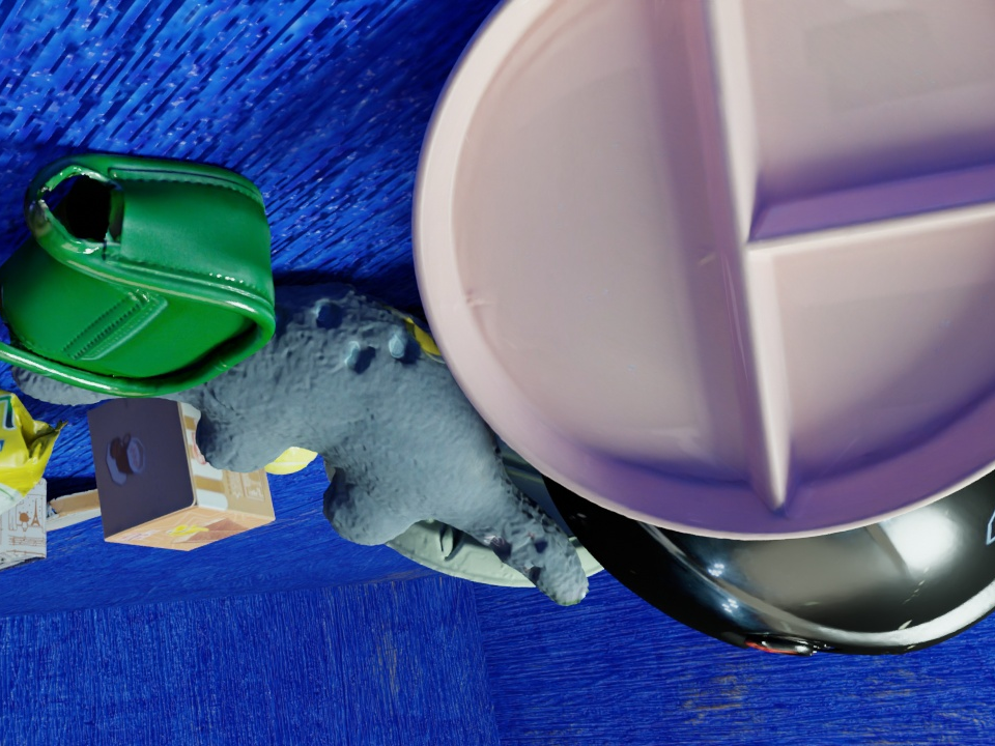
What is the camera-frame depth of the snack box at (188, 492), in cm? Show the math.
Edge pixels: (95, 474), (267, 474)
Real size across the line of sight ≈ 11.8 cm
Size in pixels = 267 − 95 = 172 px
Focal length ≈ 950 px
Depth = focal length × real size ÷ size in pixels = 950 × 11.8 ÷ 172 = 65.2 cm
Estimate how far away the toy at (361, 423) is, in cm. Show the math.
Edge pixels: (207, 382), (587, 594)
Real size across the line of sight ≈ 24.9 cm
Size in pixels = √((587 − 207)² + (594 − 382)²) = 435 px
Depth = focal length × real size ÷ size in pixels = 950 × 24.9 ÷ 435 = 54.4 cm
